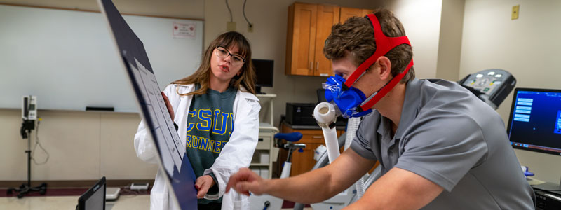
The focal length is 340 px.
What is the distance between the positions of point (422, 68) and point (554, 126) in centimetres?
188

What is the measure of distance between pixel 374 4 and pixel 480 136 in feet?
13.9

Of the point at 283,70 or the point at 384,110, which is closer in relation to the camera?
the point at 384,110

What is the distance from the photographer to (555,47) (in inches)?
101

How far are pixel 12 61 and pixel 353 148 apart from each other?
411 centimetres

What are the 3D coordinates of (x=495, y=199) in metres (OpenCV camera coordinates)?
(0.55, 0.24, 0.87)

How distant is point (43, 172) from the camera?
3900 mm

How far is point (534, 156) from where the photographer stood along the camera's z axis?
8.89 ft

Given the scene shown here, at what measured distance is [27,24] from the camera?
3.72 metres

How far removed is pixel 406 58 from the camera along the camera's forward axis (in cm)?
98

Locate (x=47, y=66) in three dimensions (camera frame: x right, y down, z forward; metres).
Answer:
(-2.60, -0.43, 3.79)

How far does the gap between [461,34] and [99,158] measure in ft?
13.8

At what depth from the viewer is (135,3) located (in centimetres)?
400

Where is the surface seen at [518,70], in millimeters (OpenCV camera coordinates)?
(1987, -290, 2846)

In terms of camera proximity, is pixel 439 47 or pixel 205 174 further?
pixel 439 47

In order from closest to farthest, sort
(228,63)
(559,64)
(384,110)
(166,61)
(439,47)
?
(384,110)
(228,63)
(559,64)
(439,47)
(166,61)

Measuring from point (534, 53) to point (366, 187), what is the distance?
5.98ft

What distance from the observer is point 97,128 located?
157 inches

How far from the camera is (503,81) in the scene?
6.79 feet

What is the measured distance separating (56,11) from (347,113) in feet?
13.0

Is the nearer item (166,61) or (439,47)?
(439,47)

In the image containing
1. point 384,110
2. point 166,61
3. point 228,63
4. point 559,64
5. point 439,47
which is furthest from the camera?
point 166,61

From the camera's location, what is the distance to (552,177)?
8.39 ft
